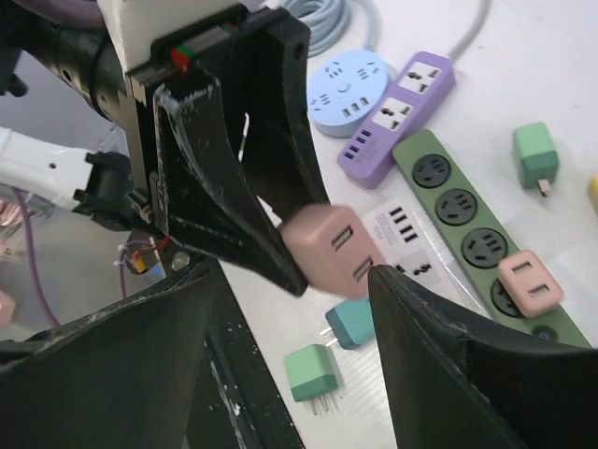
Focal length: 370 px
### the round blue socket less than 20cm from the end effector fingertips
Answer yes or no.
no

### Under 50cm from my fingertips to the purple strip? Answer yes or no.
yes

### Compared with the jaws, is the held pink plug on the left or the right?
right

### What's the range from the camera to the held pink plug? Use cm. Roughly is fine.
16cm

